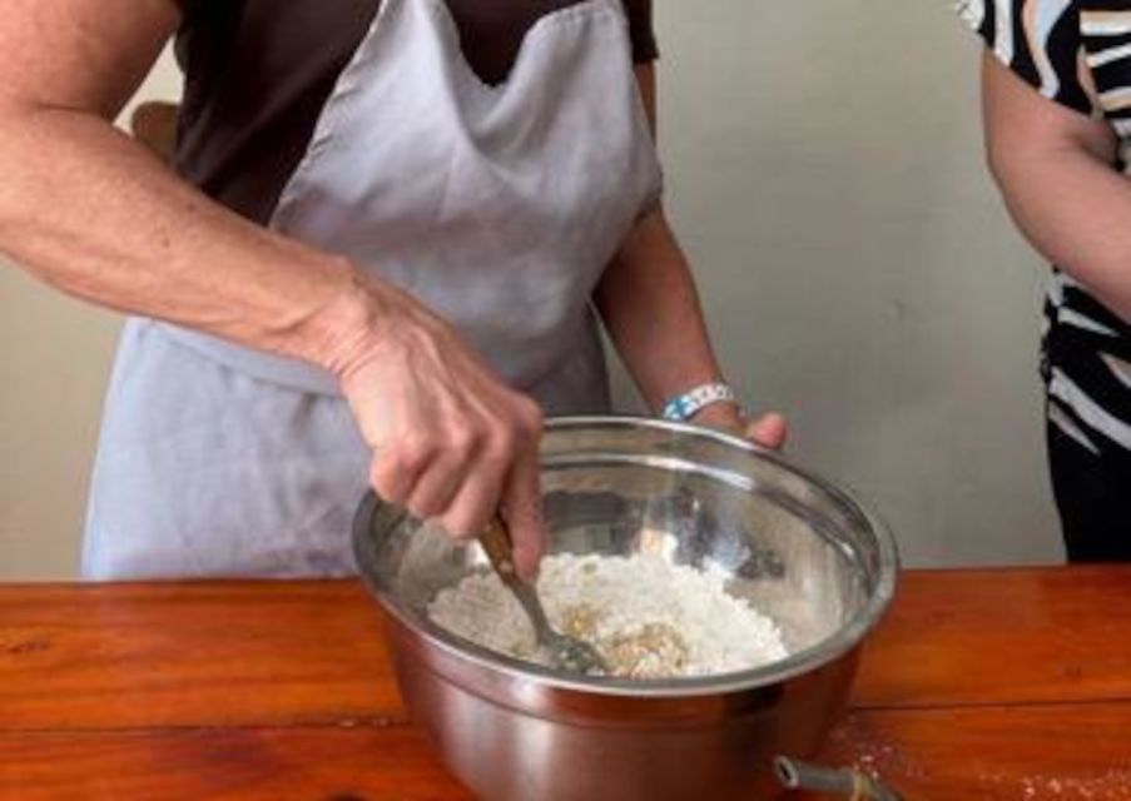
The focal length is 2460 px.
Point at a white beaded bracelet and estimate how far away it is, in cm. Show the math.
Location: (698, 401)
Edge pixels: (661, 414), (733, 389)
Span in pixels = sqrt((733 - 661)**2 + (414 - 389)**2) = 76 px
Real span ~ 5.1 cm
Distance from the camera = focal length * real span / span in pixels = 2460 * 5.1 / 76 = 165.1 cm
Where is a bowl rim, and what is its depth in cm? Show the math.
Location: (665, 685)
Edge pixels: (380, 602), (894, 587)
Span in pixels = sqrt((894 - 380)**2 + (602 - 587)**2) = 514 px
Real span ~ 26.8 cm
Distance from the camera = focal length * real span / span in pixels = 2460 * 26.8 / 514 = 128.3 cm
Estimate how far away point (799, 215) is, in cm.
232.6
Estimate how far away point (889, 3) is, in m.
2.238
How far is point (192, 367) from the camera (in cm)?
165.0
